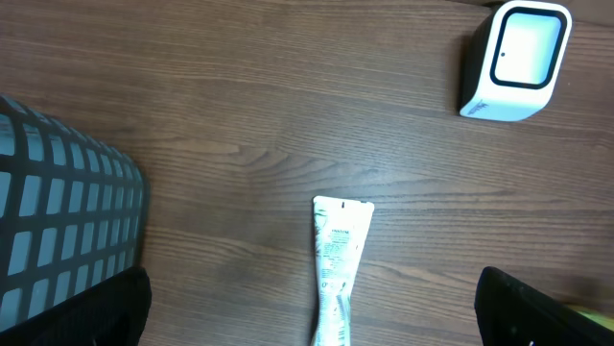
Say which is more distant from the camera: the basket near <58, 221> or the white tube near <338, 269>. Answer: the white tube
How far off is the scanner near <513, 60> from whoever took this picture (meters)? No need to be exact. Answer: 0.36 m
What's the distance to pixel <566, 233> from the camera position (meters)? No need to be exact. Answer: 0.41 m
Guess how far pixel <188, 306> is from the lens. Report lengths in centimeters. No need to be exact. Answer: 40 cm
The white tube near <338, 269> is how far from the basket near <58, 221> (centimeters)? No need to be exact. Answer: 27 cm
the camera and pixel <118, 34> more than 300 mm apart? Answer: yes
